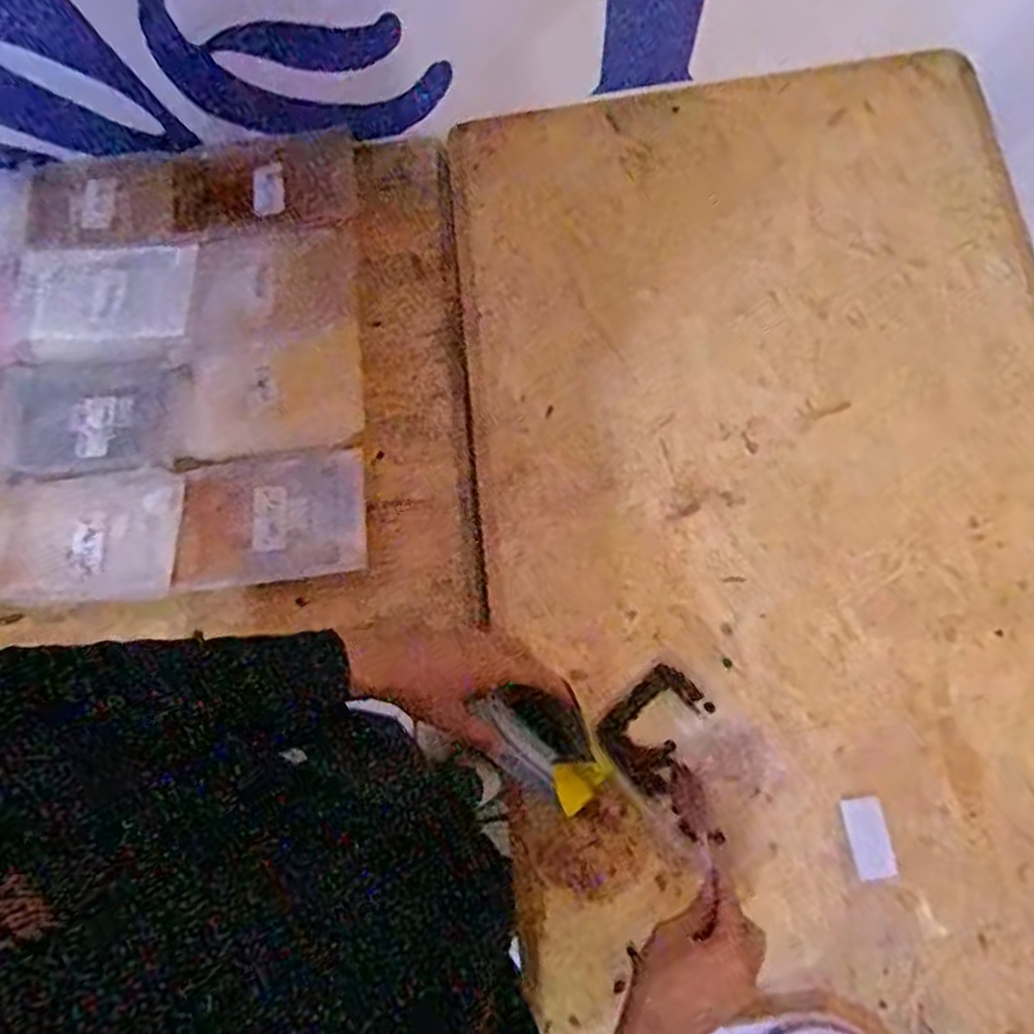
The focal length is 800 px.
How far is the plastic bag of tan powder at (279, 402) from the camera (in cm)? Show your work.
Endpoints: (174, 413), (362, 386)
Physical size ~ 19.1 cm
Size in the image = sqrt((362 - 174)**2 + (413 - 386)**2) = 190 px
Distance = focal length * physical size / size in the image = 800 * 19.1 / 190 = 80.4 cm
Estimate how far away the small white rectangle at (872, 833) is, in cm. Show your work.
Endpoints: (857, 797), (880, 880)
Physical size ~ 7.3 cm
Size in the image = sqrt((880 - 857)**2 + (880 - 797)**2) = 86 px
Distance = focal length * physical size / size in the image = 800 * 7.3 / 86 = 67.9 cm
